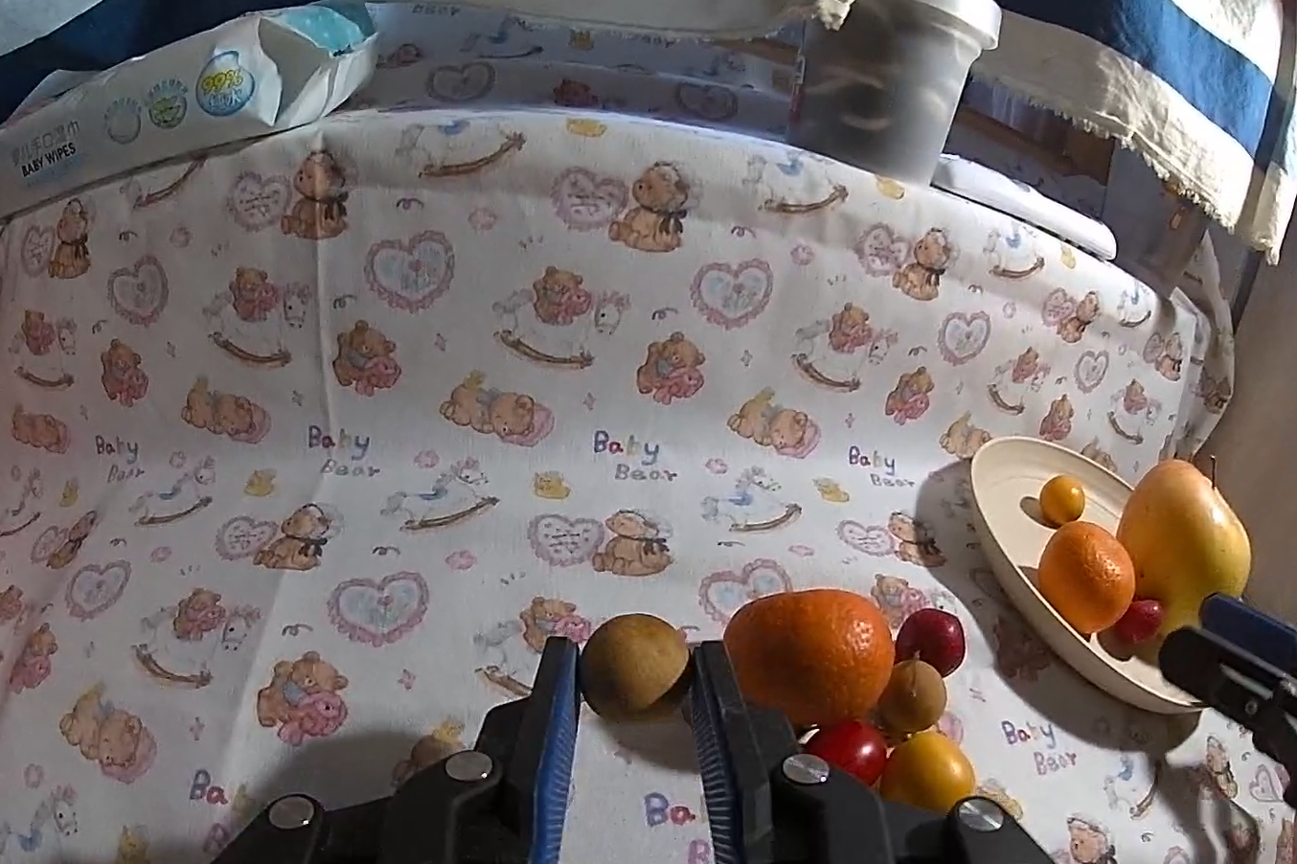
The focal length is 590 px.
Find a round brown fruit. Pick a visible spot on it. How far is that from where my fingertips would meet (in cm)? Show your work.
Where the fingertips would meet: at (626, 657), depth ≈ 13.1 cm
Round brown fruit: at (633, 665), depth ≈ 11.0 cm
Forward = object depth − fingertip depth = 11.0 − 13.1 = -2.1 cm
Right of the fingertips ≈ 0.1 cm
Down from the fingertips ≈ -0.4 cm
Total distance = √(forward² + right² + down²) = √((-2.1)² + 0.1² + (-0.4)²) = 2.1 cm
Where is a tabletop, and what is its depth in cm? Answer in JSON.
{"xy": [459, 364], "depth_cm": 23.5}
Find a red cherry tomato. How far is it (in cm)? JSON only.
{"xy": [852, 750], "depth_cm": 14.5}
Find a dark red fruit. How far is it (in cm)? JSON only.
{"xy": [929, 639], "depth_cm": 18.0}
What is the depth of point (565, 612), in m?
0.20
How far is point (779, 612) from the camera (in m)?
0.15
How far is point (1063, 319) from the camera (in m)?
0.26
